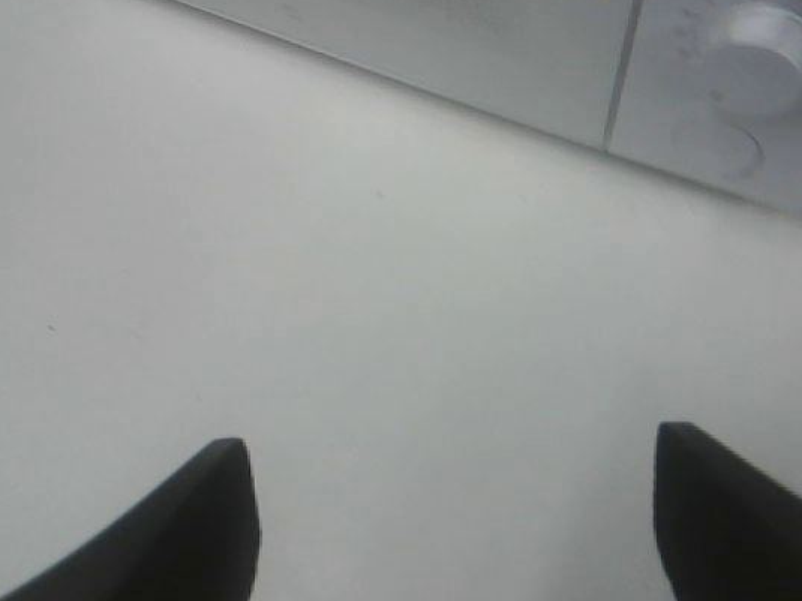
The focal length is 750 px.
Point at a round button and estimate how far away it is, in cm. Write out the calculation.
Location: (760, 56)
Edge pixels: (755, 115), (765, 5)
Apparent span = √((765 - 755)² + (115 - 5)²) = 110 px
True span ≈ 3.6 cm
Depth = focal length × true span / apparent span = 750 × 3.6 / 110 = 24.5 cm
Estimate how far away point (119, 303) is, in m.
0.373
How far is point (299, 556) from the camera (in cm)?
30.1
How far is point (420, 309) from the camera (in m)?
0.351
